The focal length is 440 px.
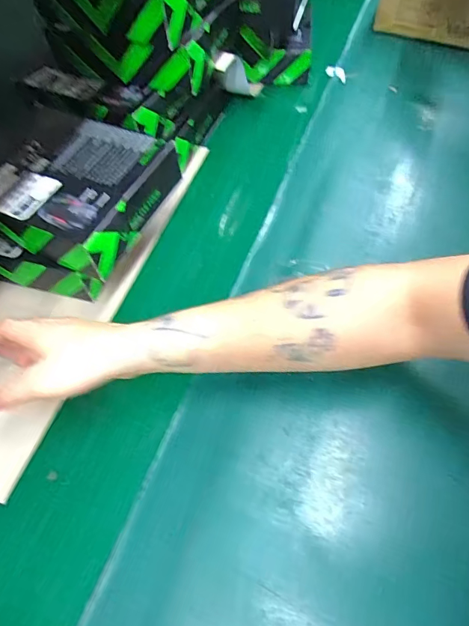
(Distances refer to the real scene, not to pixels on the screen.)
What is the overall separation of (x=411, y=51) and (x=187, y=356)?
27.90 inches

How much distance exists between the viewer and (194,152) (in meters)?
0.605

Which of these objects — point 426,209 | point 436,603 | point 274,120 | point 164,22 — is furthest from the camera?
point 274,120

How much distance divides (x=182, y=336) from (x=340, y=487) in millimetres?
182

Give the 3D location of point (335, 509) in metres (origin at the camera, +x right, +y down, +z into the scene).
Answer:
(0.083, 0.159, 0.360)

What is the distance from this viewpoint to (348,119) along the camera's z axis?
0.612m

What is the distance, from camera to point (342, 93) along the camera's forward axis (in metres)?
0.655

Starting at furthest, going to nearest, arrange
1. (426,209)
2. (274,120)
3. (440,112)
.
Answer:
(274,120) > (440,112) > (426,209)

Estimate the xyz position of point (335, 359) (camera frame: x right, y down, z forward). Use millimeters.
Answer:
(80, 35, 340)

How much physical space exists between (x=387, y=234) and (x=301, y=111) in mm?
356

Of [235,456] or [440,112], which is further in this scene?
[440,112]

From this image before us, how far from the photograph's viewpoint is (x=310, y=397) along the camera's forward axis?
0.407 m

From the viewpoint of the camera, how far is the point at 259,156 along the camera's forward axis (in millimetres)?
785

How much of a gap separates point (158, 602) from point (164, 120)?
49.9 centimetres

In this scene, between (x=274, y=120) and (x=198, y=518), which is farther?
(x=274, y=120)

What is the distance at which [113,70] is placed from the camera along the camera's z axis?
52.3 cm

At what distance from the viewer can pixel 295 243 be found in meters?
0.499

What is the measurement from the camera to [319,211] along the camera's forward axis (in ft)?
1.715

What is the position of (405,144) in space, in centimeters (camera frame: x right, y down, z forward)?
(24.3, -23.8, 59.2)

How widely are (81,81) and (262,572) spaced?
1.858 feet

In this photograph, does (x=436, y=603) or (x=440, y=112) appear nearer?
(x=436, y=603)

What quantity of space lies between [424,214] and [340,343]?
0.949ft

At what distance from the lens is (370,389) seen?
40.6 centimetres
